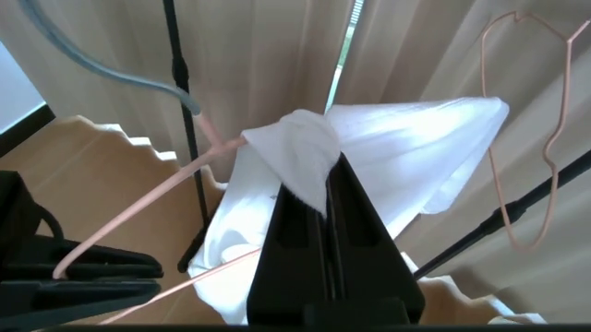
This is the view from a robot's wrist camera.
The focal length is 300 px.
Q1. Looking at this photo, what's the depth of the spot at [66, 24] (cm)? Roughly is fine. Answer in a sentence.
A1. The depth of the spot at [66, 24] is 56 centimeters.

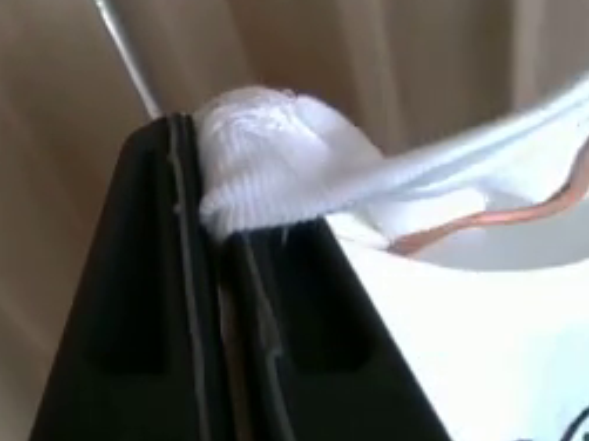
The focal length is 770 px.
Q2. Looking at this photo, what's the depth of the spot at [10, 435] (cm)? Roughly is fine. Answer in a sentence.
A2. The depth of the spot at [10, 435] is 99 centimeters.

